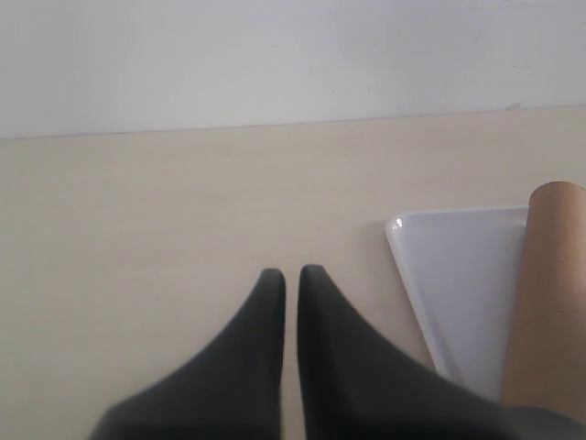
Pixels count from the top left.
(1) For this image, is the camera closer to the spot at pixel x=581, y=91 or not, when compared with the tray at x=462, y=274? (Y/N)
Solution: N
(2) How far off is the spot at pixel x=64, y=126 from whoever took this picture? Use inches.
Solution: Approximately 25.7in
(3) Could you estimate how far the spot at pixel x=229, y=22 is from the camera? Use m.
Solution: Approximately 0.587m
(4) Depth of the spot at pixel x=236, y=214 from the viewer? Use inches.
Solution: Approximately 18.8in
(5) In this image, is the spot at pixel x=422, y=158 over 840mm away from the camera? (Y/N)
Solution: N
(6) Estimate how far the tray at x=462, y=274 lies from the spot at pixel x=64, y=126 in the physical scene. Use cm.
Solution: Approximately 56.6cm
